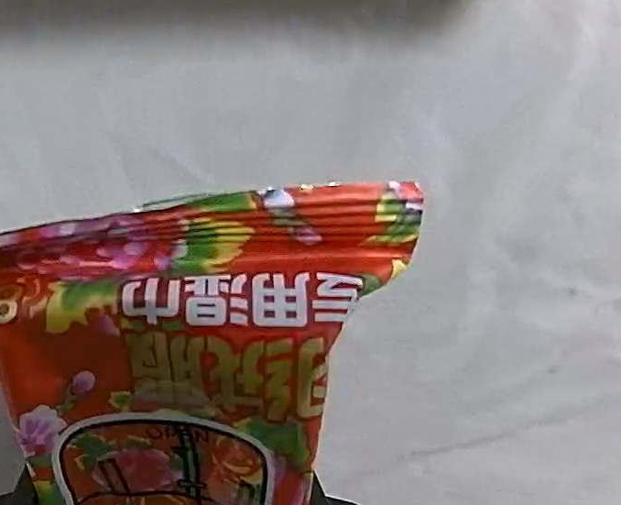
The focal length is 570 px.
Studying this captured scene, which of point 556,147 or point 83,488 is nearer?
point 83,488

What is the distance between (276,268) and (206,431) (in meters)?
0.03

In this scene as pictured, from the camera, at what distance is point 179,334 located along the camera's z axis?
79 millimetres

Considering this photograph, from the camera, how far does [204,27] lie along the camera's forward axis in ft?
0.66

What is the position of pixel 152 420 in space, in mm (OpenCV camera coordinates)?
(-23, 25, 80)

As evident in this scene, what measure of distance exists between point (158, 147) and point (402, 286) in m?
0.10

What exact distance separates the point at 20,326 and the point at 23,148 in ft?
0.47

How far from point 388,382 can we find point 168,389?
143 millimetres

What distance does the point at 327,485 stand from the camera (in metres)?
0.21

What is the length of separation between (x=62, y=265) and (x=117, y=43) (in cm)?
14.6

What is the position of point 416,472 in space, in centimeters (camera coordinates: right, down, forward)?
(4.6, 8.6, 21.2)

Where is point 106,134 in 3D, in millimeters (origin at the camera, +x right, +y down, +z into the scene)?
(-73, -45, 196)

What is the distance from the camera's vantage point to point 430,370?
212mm

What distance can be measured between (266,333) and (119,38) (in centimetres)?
16.1

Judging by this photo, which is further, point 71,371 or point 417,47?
point 417,47

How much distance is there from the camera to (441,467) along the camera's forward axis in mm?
214

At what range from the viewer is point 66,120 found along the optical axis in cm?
19.4

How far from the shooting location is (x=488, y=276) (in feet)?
0.70

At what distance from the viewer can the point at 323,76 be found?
20.6cm

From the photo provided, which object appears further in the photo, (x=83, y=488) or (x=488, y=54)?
(x=488, y=54)

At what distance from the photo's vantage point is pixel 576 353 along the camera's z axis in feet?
0.72
